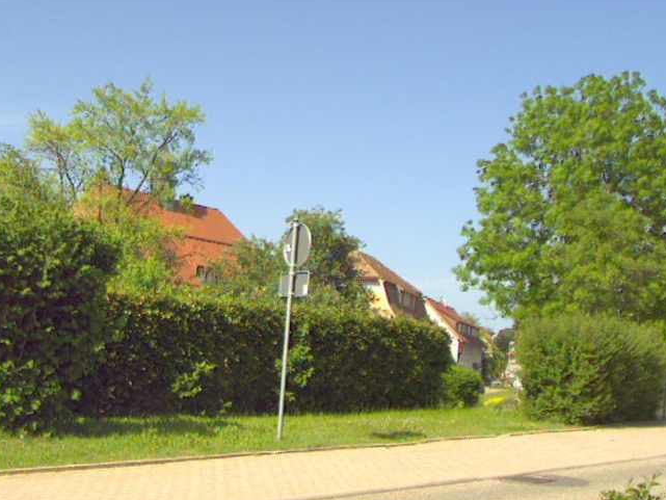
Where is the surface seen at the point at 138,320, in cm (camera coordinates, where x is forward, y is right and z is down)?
(1746, -331, 114)

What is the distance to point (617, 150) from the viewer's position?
125 feet

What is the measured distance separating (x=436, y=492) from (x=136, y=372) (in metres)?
7.54

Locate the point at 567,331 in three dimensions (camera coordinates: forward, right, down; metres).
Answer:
(22.15, 4.53, 1.61)

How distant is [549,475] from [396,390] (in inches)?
460

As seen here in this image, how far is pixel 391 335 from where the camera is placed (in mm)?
24830

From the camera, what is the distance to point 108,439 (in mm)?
12325

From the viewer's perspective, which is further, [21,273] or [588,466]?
[588,466]

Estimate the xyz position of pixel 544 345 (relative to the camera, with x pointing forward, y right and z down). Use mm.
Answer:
(22324, 4133, 1907)

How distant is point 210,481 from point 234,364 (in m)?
8.89

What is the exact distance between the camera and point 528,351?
22433 millimetres

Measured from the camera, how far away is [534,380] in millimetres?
22591

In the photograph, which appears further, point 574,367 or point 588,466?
point 574,367

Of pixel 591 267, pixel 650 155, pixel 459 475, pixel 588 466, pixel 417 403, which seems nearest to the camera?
pixel 459 475

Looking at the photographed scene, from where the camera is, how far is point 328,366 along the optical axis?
22.7 m

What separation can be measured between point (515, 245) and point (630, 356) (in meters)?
13.3

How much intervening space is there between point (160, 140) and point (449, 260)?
64.1 ft

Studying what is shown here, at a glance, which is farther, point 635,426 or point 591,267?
point 591,267

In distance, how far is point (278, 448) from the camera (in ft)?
44.5

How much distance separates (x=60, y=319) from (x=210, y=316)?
6.30 metres

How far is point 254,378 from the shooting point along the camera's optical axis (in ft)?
66.1

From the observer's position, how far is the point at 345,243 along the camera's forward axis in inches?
1663

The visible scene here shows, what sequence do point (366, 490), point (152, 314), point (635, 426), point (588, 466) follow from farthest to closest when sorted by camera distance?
1. point (635, 426)
2. point (152, 314)
3. point (588, 466)
4. point (366, 490)
